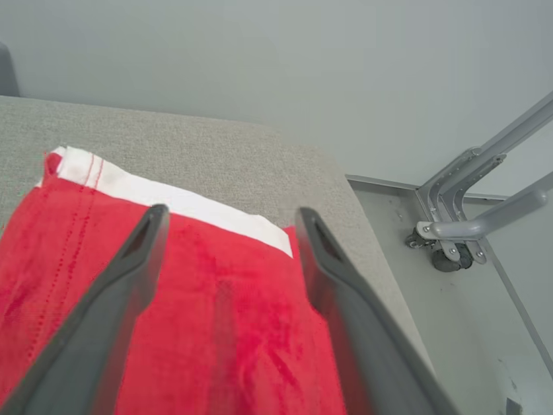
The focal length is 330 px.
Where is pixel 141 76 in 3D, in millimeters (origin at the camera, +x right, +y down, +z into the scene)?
(-226, -220, 510)

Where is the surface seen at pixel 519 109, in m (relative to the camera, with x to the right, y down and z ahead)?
(0.527, -0.215, 0.753)

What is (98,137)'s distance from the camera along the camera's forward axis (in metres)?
0.23

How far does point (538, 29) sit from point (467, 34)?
0.13m

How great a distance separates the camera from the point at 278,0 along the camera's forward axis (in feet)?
1.52

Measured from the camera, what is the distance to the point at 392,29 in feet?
1.79

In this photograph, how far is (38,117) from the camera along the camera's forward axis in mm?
220

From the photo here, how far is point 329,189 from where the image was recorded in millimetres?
300

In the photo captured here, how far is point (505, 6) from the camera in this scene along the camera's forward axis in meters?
0.55

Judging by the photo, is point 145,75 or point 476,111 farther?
point 476,111

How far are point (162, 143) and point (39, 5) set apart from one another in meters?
0.34

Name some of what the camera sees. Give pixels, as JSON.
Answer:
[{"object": "garment", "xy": [222, 333]}]

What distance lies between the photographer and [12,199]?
0.17 meters

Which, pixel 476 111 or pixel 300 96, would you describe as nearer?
pixel 300 96

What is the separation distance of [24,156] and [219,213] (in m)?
0.14

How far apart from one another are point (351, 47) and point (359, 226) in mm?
396

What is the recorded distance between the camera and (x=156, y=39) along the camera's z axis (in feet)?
1.53
